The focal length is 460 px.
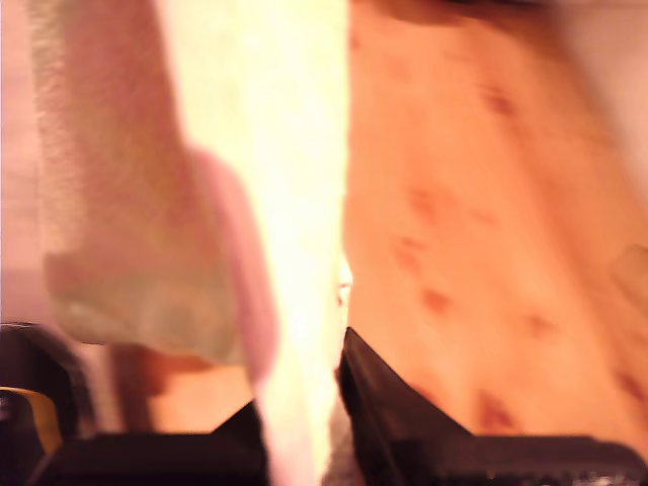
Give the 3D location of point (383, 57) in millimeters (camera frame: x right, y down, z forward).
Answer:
(69, -243, 605)

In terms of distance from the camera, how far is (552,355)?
538mm

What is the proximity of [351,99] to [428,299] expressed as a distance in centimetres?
25.5

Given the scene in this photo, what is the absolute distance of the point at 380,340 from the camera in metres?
0.464

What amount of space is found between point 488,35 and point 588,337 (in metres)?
0.458

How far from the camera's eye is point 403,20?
643mm

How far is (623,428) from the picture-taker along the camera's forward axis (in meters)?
0.541

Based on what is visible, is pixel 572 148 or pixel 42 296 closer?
pixel 42 296

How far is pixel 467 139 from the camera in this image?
2.000 ft

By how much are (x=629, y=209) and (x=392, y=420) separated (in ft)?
2.440

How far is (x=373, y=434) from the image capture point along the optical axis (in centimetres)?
8.4

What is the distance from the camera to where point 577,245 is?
24.29 inches

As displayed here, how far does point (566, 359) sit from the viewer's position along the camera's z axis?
544 mm

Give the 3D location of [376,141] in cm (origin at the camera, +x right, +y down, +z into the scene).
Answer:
(5.5, -12.2, 55.1)

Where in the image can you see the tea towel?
(132, 203)

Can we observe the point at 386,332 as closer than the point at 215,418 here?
No

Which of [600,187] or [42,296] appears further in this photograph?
[600,187]

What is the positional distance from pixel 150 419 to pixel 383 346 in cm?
22.1
